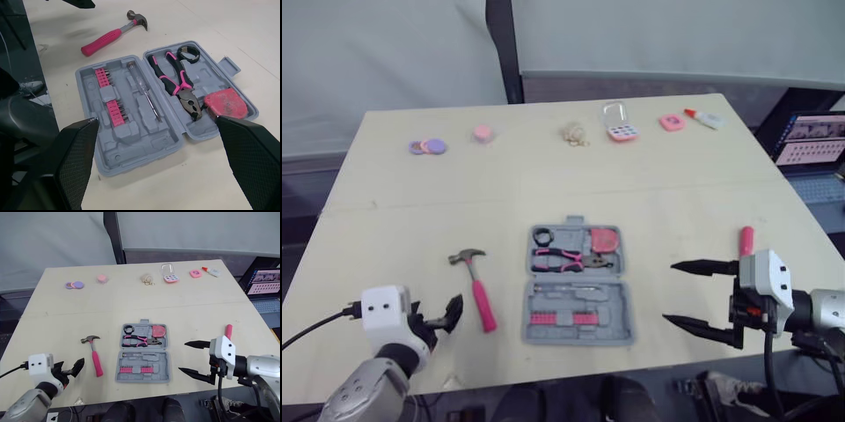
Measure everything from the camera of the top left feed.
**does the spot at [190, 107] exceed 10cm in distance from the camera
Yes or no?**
Yes.

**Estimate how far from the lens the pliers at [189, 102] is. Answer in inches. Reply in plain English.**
From the viewpoint of this photo, the pliers at [189, 102] is 11.1in away.

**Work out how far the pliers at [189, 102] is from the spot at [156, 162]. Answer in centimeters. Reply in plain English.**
The spot at [156, 162] lies at a distance from the pliers at [189, 102] of about 11.1cm.

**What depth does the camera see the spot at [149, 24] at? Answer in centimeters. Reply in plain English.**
The spot at [149, 24] appears at a camera distance of 44.3cm.

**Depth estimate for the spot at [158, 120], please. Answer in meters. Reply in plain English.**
The spot at [158, 120] is at a depth of 0.264m.

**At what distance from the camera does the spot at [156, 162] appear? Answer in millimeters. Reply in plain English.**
In this image, the depth of the spot at [156, 162] is roughly 240mm.

